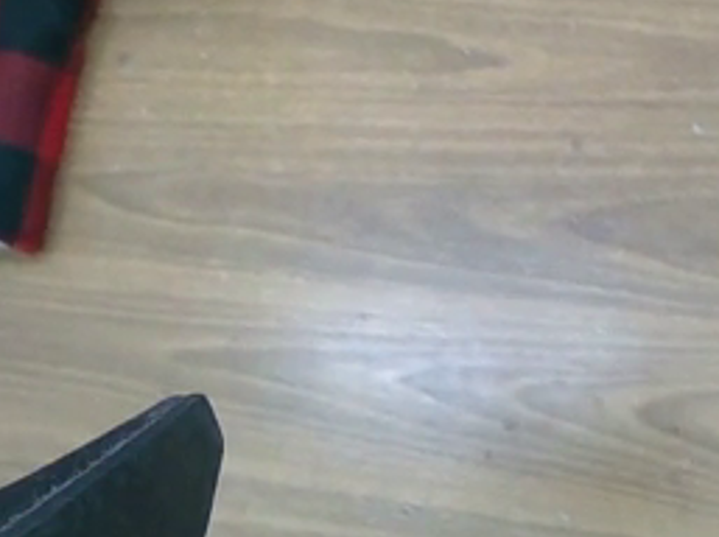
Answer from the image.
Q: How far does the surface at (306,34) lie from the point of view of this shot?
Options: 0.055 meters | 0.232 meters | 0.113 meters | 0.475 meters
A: 0.475 meters
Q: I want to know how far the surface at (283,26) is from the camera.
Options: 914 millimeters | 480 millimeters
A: 480 millimeters
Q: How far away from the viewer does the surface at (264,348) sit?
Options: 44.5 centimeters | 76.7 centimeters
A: 44.5 centimeters
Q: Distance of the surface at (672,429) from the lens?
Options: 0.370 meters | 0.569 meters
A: 0.370 meters
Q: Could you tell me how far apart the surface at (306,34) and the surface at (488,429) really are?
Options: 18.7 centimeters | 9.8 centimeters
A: 18.7 centimeters
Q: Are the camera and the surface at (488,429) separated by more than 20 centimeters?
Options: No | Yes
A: Yes
